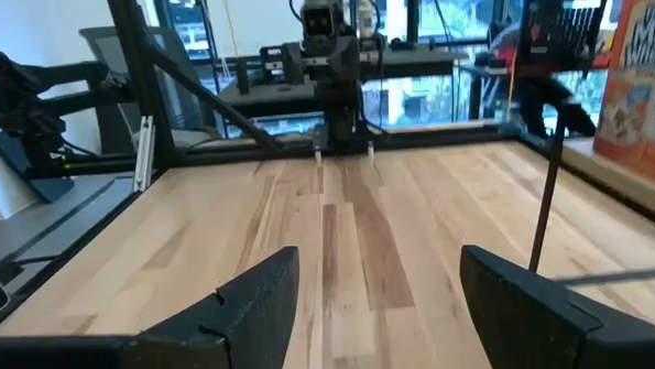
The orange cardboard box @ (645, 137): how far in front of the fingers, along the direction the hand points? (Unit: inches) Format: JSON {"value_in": 5}
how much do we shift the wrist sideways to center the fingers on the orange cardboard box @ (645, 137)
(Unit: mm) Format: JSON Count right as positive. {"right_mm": 167}
